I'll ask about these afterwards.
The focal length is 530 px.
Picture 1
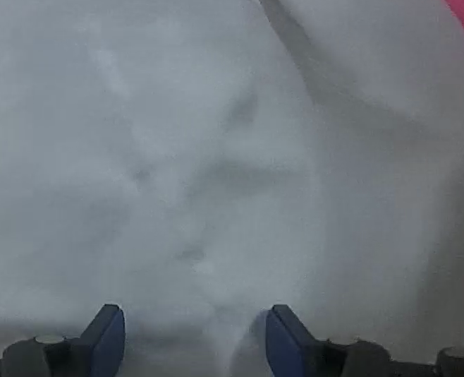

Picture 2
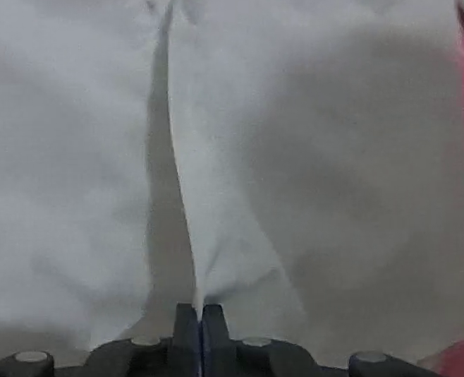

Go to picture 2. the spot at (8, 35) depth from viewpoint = 18 cm.
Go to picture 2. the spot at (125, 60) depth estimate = 20 cm.
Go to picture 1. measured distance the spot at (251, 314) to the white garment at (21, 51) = 12 cm.
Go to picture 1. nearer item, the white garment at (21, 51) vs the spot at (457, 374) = The spot at (457, 374).
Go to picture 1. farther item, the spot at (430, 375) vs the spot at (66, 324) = The spot at (66, 324).
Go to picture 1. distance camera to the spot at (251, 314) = 18 cm.
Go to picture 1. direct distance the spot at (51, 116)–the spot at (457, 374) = 13 cm.
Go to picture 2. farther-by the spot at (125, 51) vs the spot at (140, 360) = 10 cm.
